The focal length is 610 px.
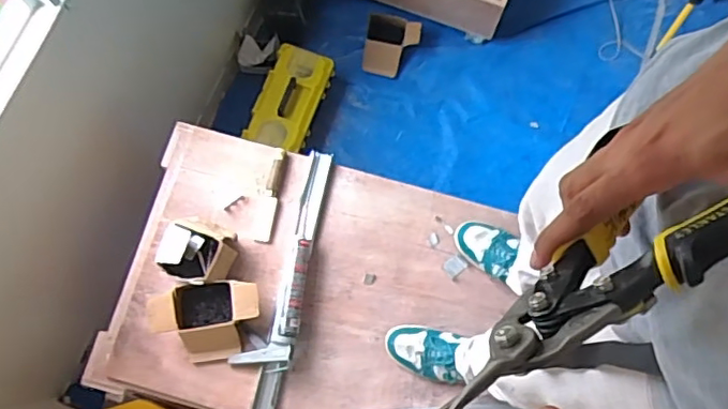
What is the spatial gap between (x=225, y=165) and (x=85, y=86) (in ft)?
2.994

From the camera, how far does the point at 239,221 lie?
1.465m

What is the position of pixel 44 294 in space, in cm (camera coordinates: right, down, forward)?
(-113.4, 32.1, 218.6)

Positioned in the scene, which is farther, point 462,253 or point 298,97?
point 298,97

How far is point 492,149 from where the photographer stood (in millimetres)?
2347

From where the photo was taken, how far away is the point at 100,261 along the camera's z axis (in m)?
2.337

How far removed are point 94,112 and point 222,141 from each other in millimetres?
914

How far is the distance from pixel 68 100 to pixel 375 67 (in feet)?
3.642

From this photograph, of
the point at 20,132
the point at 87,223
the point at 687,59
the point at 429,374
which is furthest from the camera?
the point at 87,223

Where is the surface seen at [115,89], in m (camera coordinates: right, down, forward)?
(-0.887, -0.411, 2.188)

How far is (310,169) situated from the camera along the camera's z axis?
1.500m

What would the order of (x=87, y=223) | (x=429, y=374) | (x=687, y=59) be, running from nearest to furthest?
1. (x=687, y=59)
2. (x=429, y=374)
3. (x=87, y=223)

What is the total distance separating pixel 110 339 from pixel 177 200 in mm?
351

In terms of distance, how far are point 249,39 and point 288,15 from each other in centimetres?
17.9

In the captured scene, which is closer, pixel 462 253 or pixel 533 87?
pixel 462 253

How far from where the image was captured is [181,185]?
4.893 feet

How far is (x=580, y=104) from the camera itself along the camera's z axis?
7.841ft

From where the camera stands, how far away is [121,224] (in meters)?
2.387

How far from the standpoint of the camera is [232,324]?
135.0 cm

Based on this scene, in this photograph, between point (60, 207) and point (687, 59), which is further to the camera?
point (60, 207)

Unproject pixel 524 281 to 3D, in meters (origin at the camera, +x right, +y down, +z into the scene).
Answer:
(0.314, 0.149, 1.200)

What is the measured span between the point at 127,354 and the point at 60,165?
1.064 metres

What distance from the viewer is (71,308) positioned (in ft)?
7.378
